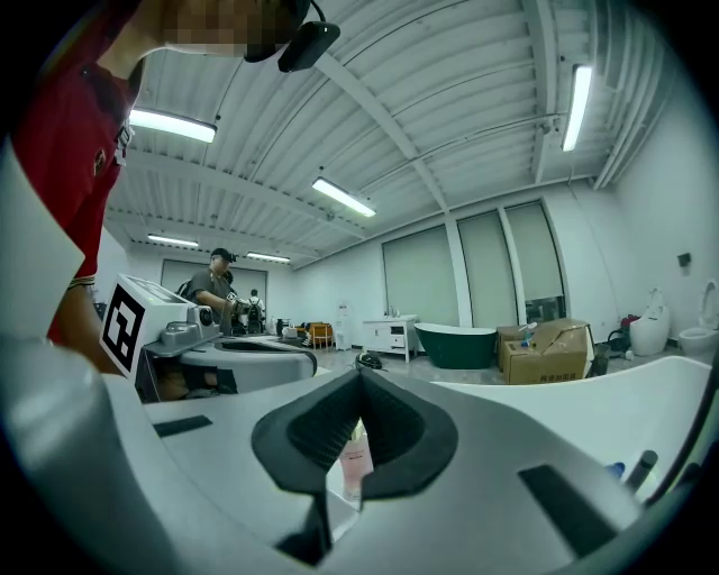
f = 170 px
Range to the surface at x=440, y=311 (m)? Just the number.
3.24
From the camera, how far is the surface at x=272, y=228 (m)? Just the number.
3.69
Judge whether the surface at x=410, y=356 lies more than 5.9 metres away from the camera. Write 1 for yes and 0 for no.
0
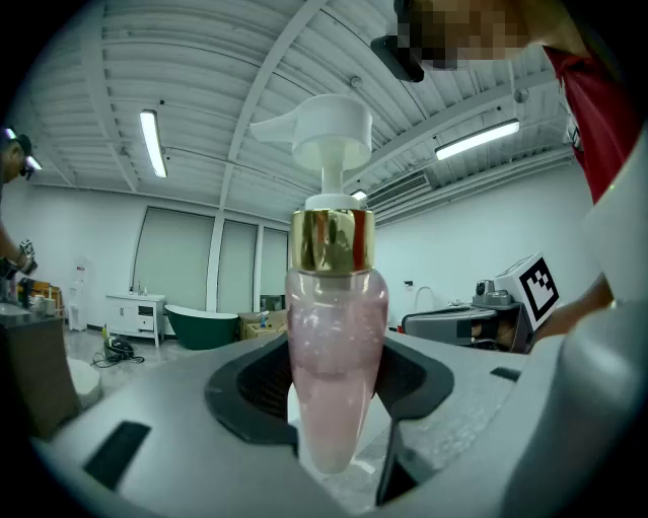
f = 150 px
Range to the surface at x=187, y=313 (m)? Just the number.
2.06
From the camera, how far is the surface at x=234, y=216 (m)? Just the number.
3.38
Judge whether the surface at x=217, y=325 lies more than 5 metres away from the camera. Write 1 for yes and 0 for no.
0
